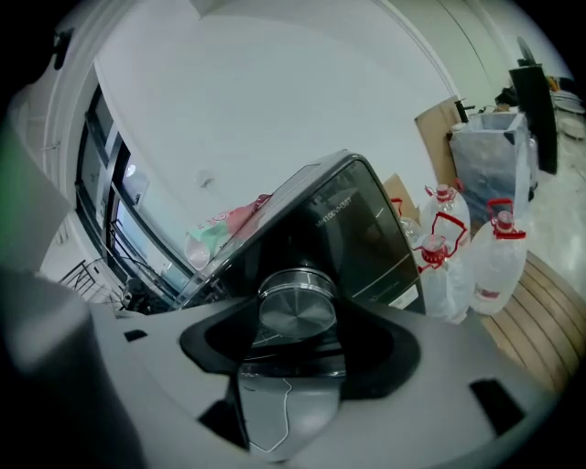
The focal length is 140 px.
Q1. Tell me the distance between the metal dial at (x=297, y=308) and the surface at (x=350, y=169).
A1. ~4in

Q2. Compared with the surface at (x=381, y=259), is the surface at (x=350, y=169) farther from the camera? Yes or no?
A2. no

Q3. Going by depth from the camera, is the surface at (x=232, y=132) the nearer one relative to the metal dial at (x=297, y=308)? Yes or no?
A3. no

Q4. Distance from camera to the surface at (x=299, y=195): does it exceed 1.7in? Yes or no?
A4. yes

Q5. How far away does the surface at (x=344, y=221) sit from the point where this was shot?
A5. ~3in

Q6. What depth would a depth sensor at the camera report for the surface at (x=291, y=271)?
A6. ~4in

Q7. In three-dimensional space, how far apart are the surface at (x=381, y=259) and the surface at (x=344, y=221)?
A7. ~2in

